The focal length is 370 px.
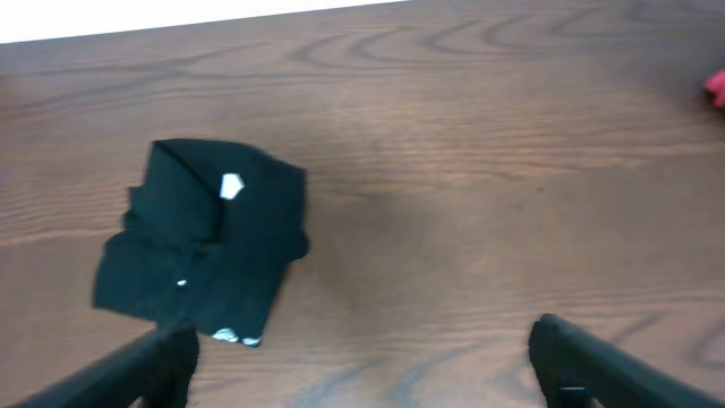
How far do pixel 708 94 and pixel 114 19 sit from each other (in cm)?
88.7

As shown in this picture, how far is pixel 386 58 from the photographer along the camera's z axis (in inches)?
21.56

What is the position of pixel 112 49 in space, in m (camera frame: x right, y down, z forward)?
(-0.396, -0.243, 0.571)

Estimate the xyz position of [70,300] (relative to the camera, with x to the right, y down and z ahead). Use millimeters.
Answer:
(-326, 107, 403)

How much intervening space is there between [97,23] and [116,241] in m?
0.423

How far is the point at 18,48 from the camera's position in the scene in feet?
1.886

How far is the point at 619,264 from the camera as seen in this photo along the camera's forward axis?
1.344ft

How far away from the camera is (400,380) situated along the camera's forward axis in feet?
1.197

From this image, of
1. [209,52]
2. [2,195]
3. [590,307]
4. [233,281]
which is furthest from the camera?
[209,52]

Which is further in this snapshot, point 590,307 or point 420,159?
point 420,159

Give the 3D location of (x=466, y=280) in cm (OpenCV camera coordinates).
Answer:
(11.2, 8.4, 40.5)

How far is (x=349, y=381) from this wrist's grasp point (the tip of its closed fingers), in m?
0.306

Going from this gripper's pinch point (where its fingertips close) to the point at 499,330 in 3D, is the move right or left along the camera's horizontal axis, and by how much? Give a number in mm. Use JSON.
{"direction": "right", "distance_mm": 141}

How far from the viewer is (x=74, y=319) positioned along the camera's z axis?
1.295ft

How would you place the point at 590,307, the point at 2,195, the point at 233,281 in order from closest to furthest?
the point at 233,281
the point at 590,307
the point at 2,195

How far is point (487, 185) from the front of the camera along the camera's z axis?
45.5 centimetres

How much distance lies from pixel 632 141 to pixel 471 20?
293 millimetres

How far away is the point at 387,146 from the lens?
0.481 meters

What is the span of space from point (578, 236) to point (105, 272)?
0.507 m

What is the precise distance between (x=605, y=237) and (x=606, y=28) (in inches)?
14.00

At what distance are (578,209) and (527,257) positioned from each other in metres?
0.094

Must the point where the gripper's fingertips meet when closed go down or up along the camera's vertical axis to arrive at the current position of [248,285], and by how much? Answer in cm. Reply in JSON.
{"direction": "down", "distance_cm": 4.6}

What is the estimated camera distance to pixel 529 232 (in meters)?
0.428

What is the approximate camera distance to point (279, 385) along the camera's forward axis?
0.364m

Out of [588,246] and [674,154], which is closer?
[588,246]

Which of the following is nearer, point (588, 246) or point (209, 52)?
point (588, 246)

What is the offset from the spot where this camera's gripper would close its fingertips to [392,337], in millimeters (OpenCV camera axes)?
(30, 104, 287)
